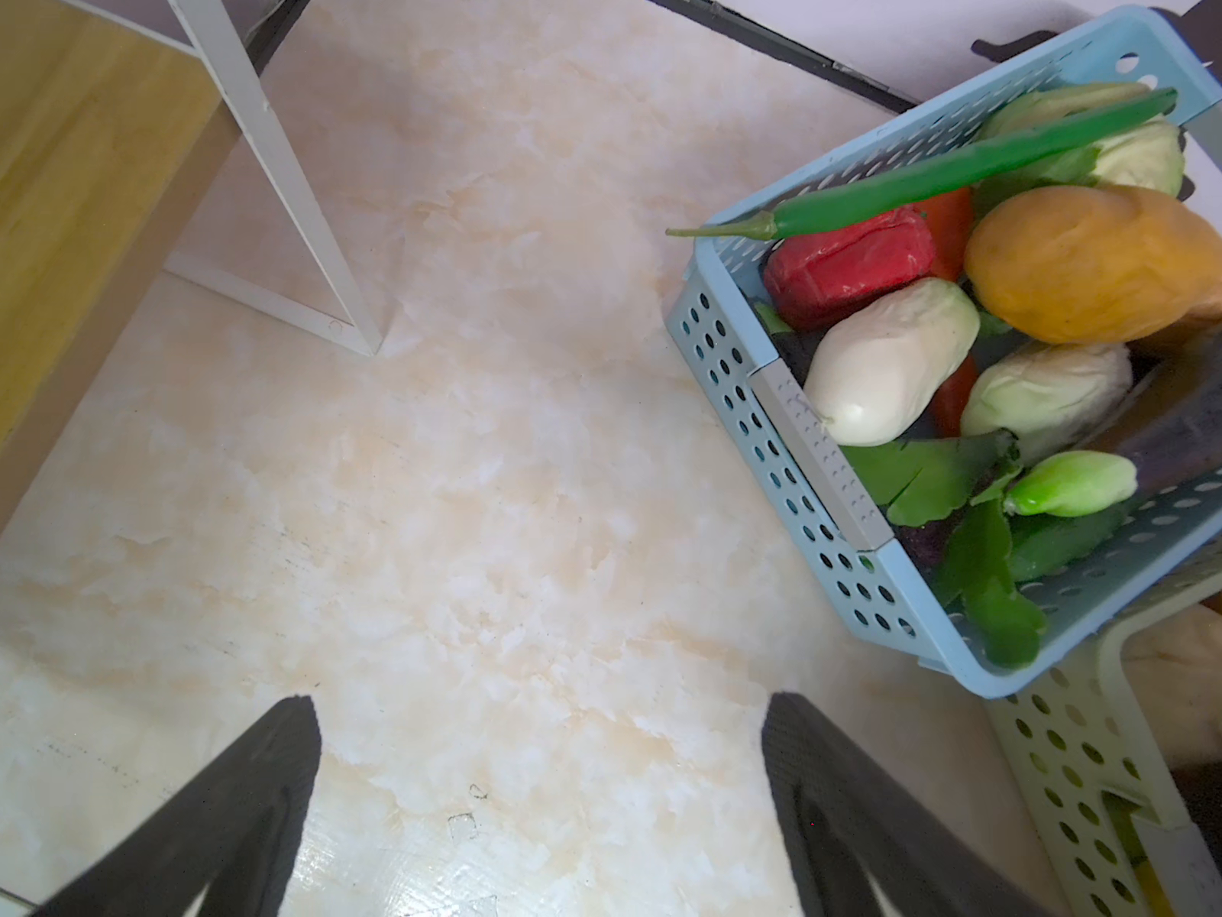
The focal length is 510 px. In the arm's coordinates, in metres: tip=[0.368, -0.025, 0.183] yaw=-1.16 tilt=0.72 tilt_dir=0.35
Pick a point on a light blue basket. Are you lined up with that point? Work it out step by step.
Light blue basket: at (867, 587)
Going straight down, the gripper lands at: (511, 635)
Error right in the picture ≈ 0.162 m
Error up in the picture ≈ 0.022 m
Picture right, in the arm's axes = (cos(yaw), sin(yaw)) = (cos(-1.16), sin(-1.16)) = (0.399, -0.917)
Picture up, in the arm's axes = (-sin(yaw), cos(yaw)) = (0.917, 0.399)
Move = error right × picture right + error up × picture up = 0.162 × (0.399, -0.917) + 0.022 × (0.917, 0.399) = (0.085, -0.140) m
Target = tip + move = (0.368, -0.025) + (0.085, -0.140) = (0.453, -0.165) m
Distance to move = √(0.085² + (-0.140)²) = 0.164 m
Lined up (within 0.02 m)? 0.164 ≥ 0.02, so no
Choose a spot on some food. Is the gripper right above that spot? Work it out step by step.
Food: at (1091, 265)
Going straight down, the gripper lands at: (511, 635)
Error right in the picture ≈ 0.245 m
Error up in the picture ≈ 0.146 m
Picture right, in the arm's axes = (cos(yaw), sin(yaw)) = (cos(-1.16), sin(-1.16)) = (0.399, -0.917)
Picture up, in the arm's axes = (-sin(yaw), cos(yaw)) = (0.917, 0.399)
Move = error right × picture right + error up × picture up = 0.245 × (0.399, -0.917) + 0.146 × (0.917, 0.399) = (0.232, -0.166) m
Target = tip + move = (0.368, -0.025) + (0.232, -0.166) = (0.600, -0.191) m
Distance to move = √(0.232² + (-0.166)²) = 0.285 m
Lined up (within 0.02 m)? 0.285 ≥ 0.02, so no
